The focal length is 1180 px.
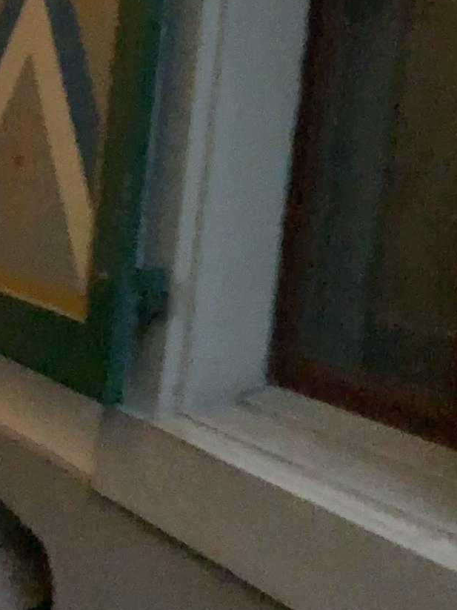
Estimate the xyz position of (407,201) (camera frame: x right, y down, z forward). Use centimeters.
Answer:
(29, -17, 188)

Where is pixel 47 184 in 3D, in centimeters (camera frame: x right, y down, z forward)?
(-34, -23, 224)

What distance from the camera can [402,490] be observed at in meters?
1.62

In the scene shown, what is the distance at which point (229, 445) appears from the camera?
1844 millimetres

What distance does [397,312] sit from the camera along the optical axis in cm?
189

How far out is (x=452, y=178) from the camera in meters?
1.80

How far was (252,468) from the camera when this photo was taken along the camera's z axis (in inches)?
69.0

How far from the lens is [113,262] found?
1.97 metres

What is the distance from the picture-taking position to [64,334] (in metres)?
2.17

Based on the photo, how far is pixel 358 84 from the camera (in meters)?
2.14

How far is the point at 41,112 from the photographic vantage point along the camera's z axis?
2243mm

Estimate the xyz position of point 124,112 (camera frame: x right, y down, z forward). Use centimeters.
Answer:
(-18, -33, 198)
